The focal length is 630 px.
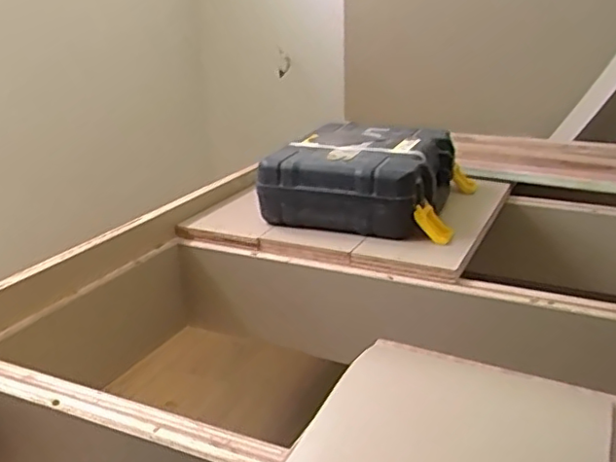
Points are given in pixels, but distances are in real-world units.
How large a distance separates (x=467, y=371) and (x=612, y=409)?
0.13 metres

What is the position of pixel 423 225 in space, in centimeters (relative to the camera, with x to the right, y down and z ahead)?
(16.6, -0.8, 90.8)

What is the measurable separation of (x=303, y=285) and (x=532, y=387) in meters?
0.41

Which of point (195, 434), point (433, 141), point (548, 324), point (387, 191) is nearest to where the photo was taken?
point (195, 434)

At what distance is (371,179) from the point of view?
896 millimetres

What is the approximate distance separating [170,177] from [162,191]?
0.204ft

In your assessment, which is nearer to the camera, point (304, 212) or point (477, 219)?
point (304, 212)

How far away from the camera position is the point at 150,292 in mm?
1046

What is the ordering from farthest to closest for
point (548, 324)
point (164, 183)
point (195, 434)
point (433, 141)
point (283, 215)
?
point (164, 183)
point (433, 141)
point (283, 215)
point (548, 324)
point (195, 434)

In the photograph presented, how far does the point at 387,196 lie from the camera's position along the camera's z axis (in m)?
0.88

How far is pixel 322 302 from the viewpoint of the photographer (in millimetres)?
925

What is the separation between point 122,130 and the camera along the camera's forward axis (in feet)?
7.03

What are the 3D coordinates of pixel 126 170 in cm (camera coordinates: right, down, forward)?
(-62.8, -20.9, 218.3)

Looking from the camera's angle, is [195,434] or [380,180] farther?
[380,180]

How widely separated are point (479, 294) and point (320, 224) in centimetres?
26.0

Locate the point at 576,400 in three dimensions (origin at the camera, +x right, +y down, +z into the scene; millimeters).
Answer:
(240, 151, 568)

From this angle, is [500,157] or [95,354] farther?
[500,157]

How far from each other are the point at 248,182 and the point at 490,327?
540mm

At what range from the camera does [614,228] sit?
1.01 m

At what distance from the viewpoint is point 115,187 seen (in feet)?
7.22

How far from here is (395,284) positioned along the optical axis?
0.85 metres

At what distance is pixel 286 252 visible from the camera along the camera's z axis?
0.93 meters

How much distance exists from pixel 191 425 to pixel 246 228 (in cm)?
50.4
